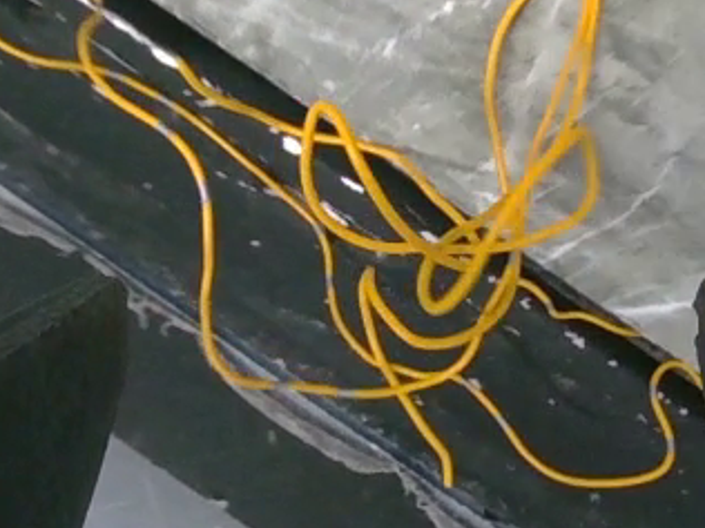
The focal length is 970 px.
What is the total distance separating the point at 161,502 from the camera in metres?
0.303

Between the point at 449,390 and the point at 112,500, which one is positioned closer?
the point at 449,390

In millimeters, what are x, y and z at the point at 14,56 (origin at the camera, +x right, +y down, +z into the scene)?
(-86, -53, 251)

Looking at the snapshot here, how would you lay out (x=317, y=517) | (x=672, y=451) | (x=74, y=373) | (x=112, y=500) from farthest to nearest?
(x=112, y=500), (x=317, y=517), (x=672, y=451), (x=74, y=373)

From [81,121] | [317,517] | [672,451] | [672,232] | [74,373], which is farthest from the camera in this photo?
[317,517]

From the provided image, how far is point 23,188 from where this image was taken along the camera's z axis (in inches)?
10.50

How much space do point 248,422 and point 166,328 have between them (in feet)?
0.113

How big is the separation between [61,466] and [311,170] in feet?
0.391

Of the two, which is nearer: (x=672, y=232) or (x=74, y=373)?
(x=74, y=373)

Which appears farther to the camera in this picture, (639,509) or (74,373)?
(639,509)

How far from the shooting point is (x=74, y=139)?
0.841 ft

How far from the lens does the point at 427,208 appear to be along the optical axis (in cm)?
22.8

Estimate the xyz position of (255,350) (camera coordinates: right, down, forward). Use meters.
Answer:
(-0.025, 0.022, 0.263)

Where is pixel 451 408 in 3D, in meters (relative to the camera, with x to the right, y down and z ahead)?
(0.026, 0.037, 0.250)

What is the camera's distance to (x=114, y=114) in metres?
0.248

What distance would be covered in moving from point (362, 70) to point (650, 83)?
64 millimetres

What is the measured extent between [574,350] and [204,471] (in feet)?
0.389

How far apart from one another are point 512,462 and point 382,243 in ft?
0.220

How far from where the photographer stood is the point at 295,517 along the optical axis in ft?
0.937

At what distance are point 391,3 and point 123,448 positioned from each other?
0.530 ft

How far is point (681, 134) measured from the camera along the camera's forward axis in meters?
0.198

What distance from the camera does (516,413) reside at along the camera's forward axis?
24.4 centimetres

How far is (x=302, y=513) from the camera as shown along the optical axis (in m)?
0.283
